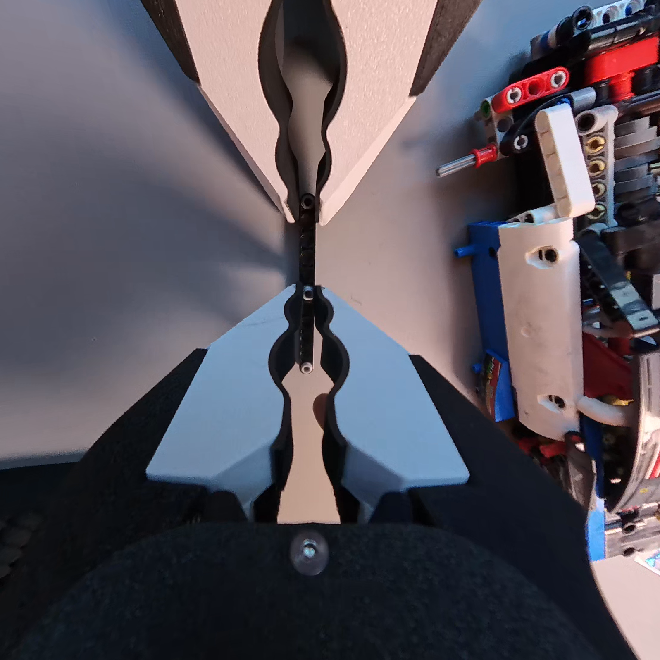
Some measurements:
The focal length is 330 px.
Q: Does the spot at (145,400) appear deeper in the image than the spot at (113,18)?
A: No.
Q: Given 5.6cm, is the spot at (539,248) nearer the camera than that?
A: No.
Q: Which sits in front relative to the camera, the spot at (553,254) or the spot at (463,617)? Answer in a sentence.
A: Measured from the camera, the closer of the spot at (553,254) and the spot at (463,617) is the spot at (463,617).
Q: Quick one: depth of the spot at (328,263)? Answer in a sentence.
A: The spot at (328,263) lies at roughly 16.2cm from the camera.
Q: What's the distance to the spot at (240,1) from the camera position? Answer in a sentence.
A: Looking through the camera, the spot at (240,1) is about 7.5cm away.
Q: How far is the spot at (145,400) away from the spot at (113,18)? Answer in a sentence.
A: Measured in 3D, the distance from the spot at (145,400) to the spot at (113,18) is 14.9cm.
Q: How far do you reckon the spot at (240,1) is from the spot at (553,254)? Answer in a sentence.
A: Taking depth into account, the spot at (240,1) and the spot at (553,254) are 12.6cm apart.
Q: Give me the direct distance from the spot at (328,263) to the spot at (539,248). Answer in a sentence.
A: The spot at (539,248) lies at a distance from the spot at (328,263) of about 8.6cm.
